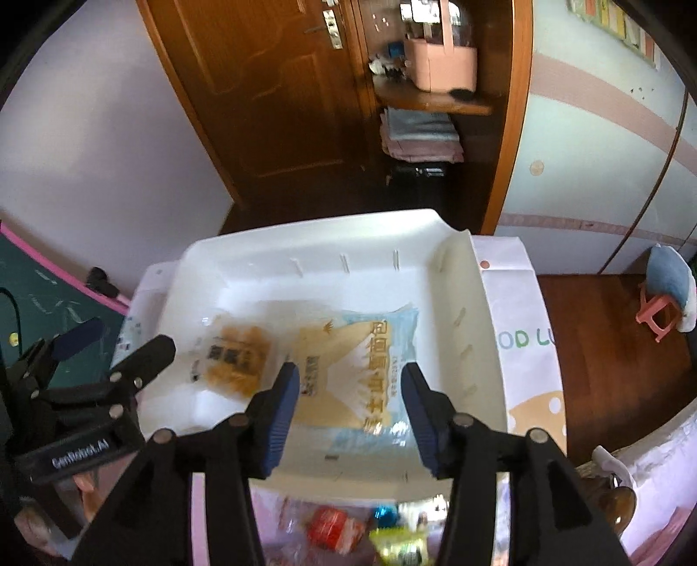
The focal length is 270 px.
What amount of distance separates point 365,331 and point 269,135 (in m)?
1.274

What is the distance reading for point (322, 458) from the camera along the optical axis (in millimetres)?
211

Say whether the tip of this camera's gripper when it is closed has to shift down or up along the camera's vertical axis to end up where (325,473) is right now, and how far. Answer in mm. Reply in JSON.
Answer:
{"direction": "down", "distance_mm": 122}

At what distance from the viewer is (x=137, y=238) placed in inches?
30.78

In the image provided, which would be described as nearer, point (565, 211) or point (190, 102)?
point (565, 211)

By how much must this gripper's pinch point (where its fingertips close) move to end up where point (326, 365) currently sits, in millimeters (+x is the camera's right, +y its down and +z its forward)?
(-23, 24, 111)

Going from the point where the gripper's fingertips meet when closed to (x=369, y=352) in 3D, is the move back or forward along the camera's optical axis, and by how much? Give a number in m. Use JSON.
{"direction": "forward", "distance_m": 0.115}

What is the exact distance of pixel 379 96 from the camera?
560mm

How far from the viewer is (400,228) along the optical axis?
258mm

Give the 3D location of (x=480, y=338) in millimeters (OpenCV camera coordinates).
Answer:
(105, 31, 195)

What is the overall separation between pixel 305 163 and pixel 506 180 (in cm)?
102.9

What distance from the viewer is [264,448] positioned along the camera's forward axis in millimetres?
68

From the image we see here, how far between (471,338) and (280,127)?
1299 millimetres

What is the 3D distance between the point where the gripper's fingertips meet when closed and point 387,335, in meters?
0.127

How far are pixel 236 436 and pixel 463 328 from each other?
0.725 feet

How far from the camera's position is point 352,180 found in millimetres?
1352

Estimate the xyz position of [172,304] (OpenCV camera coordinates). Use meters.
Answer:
(-0.194, 0.005, 0.246)

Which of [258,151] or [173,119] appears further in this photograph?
[258,151]

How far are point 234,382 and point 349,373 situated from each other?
113 mm

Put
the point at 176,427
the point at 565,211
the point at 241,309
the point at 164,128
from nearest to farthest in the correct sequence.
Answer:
1. the point at 176,427
2. the point at 241,309
3. the point at 565,211
4. the point at 164,128

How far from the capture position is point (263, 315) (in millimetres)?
316

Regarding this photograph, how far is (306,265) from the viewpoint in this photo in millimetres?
314

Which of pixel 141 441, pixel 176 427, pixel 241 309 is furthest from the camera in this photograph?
pixel 241 309

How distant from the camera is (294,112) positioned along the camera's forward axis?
1003 millimetres

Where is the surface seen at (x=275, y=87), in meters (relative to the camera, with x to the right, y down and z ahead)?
(-0.334, -0.951, 0.877)

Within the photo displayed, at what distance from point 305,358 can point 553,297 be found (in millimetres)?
1153

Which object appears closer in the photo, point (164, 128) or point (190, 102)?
point (164, 128)
